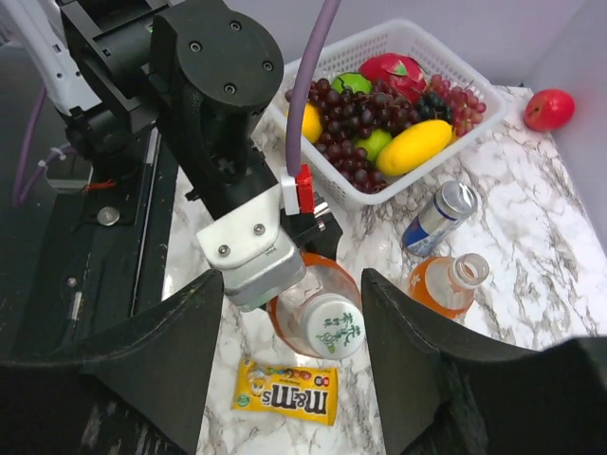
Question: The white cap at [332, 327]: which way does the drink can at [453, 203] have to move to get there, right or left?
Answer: left

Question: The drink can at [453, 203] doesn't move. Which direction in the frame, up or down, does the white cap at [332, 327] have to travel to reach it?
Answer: up

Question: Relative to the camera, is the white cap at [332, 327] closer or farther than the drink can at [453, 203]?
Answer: closer

